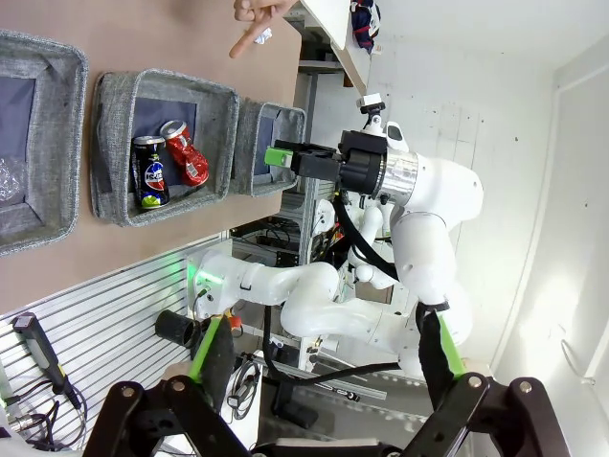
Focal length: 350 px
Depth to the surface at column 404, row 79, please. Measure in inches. 127.4 inches from the camera.
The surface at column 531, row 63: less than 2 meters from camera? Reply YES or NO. NO.
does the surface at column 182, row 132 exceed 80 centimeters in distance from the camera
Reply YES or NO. NO.
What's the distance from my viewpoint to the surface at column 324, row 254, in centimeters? Looks like 229.5 centimeters.
